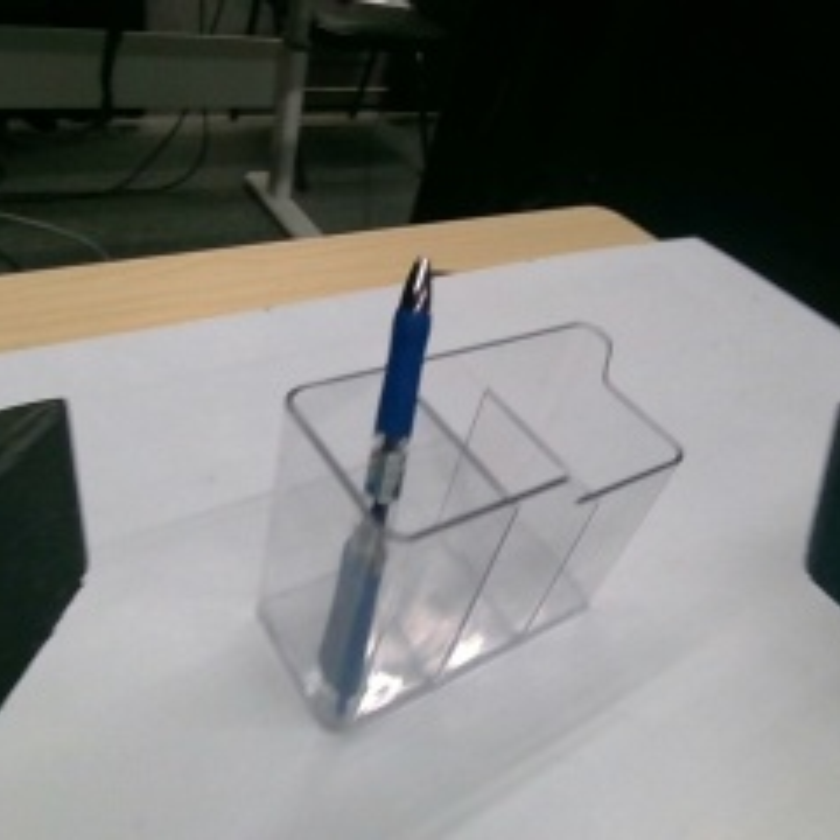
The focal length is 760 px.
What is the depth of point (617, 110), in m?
1.123
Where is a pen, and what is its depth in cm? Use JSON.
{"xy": [362, 565], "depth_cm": 19.6}
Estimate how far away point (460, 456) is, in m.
0.230
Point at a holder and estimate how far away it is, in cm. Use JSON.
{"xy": [526, 446], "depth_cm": 26.0}
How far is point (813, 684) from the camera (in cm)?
30.5
